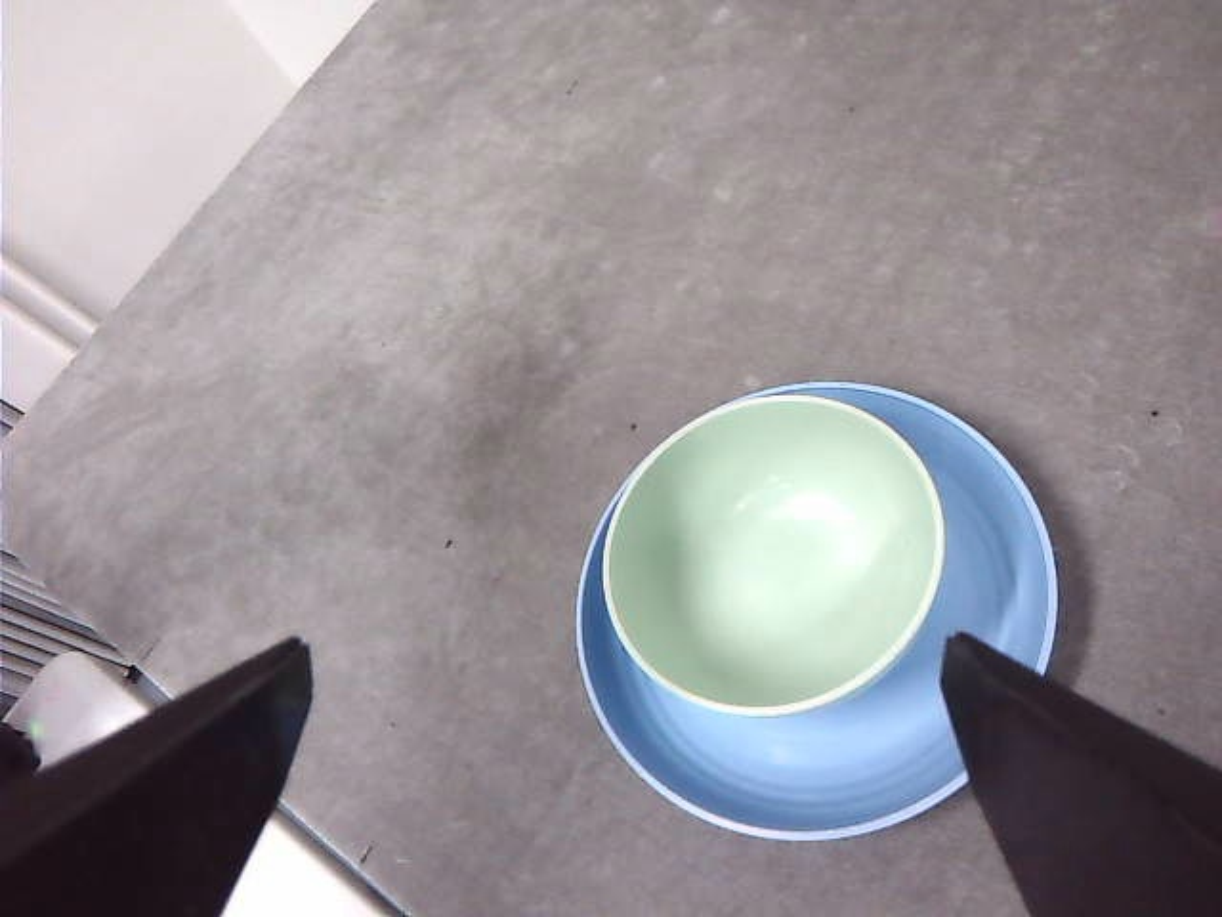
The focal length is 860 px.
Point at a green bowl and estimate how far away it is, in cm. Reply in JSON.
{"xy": [774, 554], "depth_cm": 39.2}
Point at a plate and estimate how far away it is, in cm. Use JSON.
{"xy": [846, 768], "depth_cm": 33.3}
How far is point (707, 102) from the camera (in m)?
0.58
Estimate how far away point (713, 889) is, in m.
0.34
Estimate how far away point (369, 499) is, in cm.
51.7
